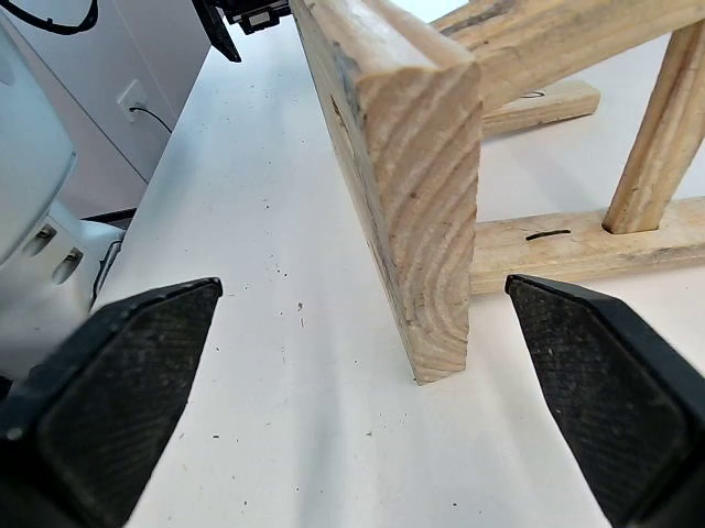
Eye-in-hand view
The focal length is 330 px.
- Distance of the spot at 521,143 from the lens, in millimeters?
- Around 273 mm.
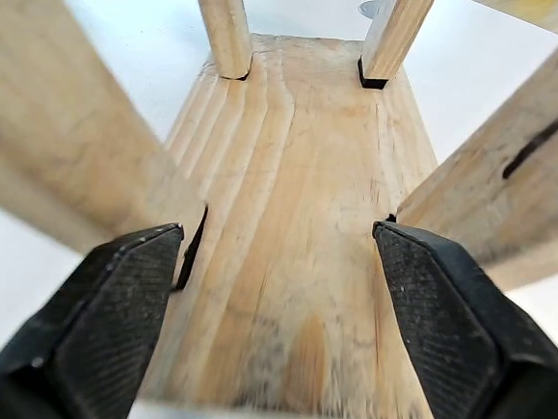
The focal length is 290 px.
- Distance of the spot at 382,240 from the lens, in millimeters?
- Around 95 mm.
